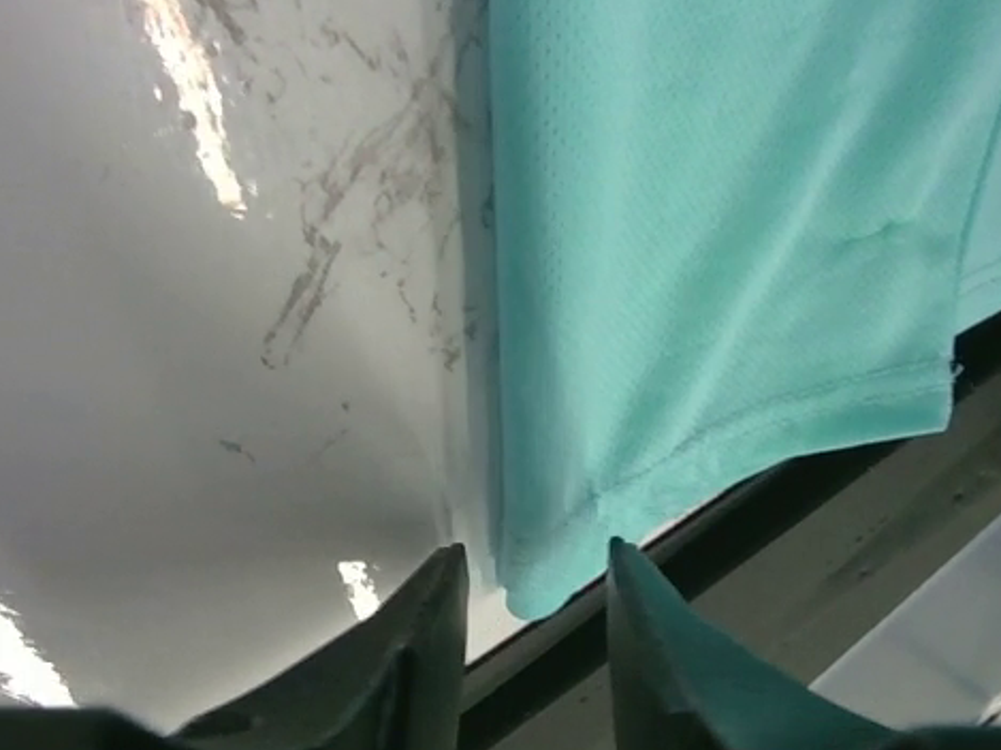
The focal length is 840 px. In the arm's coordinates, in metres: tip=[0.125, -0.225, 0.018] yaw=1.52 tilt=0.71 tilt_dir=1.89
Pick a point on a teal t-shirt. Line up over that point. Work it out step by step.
Teal t-shirt: pixel (788, 163)
Where the gripper would land: (499, 536)
Offset right in the image: about 0.064 m
Offset up in the image: about 0.057 m
Image right, in the arm's axes = (cos(yaw), sin(yaw)) = (cos(1.52), sin(1.52)) = (0.051, 0.999)
Image up, in the arm's axes = (-sin(yaw), cos(yaw)) = (-0.999, 0.051)
Move = offset right * image right + offset up * image up = 0.064 * (0.051, 0.999) + 0.057 * (-0.999, 0.051) = (-0.054, 0.067) m
New position = tip + move = (0.125, -0.225) + (-0.054, 0.067) = (0.071, -0.158) m
Distance to move = sqrt((-0.054)^2 + 0.067^2) = 0.086 m
Lined up before moving (within 0.02 m)? 0.086 >= 0.02, so no
